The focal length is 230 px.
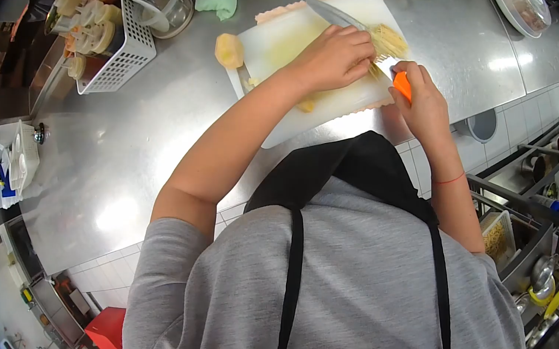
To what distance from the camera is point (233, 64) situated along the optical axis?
324 mm

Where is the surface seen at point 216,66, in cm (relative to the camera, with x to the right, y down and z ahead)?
(-11.9, -19.6, 37.4)

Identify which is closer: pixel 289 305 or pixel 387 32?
pixel 289 305

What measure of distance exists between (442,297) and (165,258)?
22.2cm

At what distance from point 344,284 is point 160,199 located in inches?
7.98

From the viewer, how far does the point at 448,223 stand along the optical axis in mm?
234

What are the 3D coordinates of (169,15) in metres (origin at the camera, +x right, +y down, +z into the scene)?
(-0.219, -0.298, 0.314)

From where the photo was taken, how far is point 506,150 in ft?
3.370

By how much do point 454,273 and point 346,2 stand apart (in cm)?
43.5

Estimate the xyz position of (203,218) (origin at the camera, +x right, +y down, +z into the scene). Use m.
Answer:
(-0.081, 0.046, 0.229)

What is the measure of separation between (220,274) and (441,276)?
16.2 centimetres

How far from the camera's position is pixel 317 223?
0.179 meters

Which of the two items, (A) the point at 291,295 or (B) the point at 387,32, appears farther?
(B) the point at 387,32

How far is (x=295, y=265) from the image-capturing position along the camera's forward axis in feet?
0.490

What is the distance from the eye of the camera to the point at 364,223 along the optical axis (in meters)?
0.174

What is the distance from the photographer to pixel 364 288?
0.437 feet

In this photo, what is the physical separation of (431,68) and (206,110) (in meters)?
0.424

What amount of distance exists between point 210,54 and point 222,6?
0.096 metres

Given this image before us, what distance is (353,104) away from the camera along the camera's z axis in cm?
35.0

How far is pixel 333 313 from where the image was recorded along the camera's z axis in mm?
125
